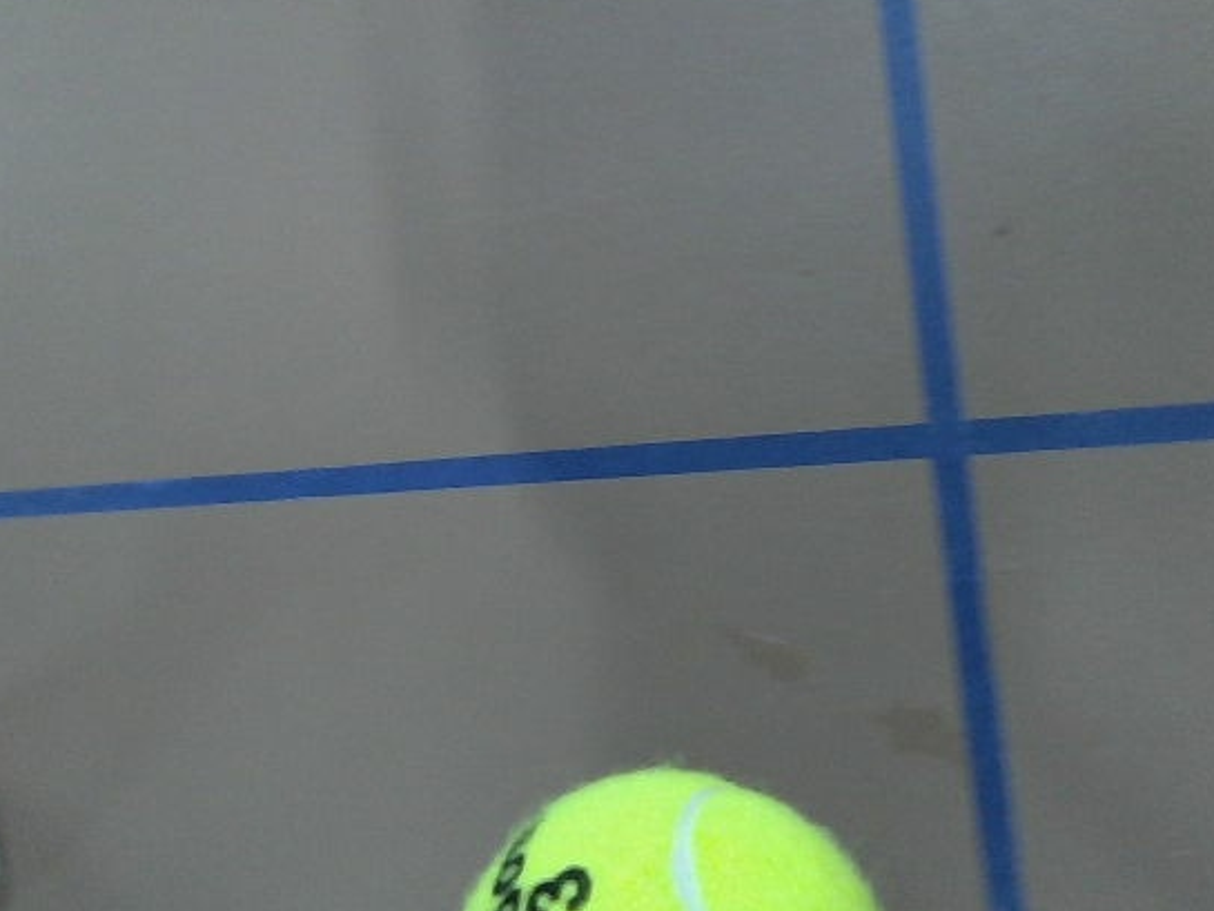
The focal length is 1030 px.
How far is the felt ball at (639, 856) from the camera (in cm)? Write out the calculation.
Real span: about 5.2 cm
Edge pixels: (497, 856), (847, 856)
Apparent span = 847 - 497 = 350 px
Distance from the camera = focal length * real span / apparent span = 1030 * 5.2 / 350 = 15.3 cm
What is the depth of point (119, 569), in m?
0.438
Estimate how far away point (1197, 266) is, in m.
0.297
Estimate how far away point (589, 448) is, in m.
0.362
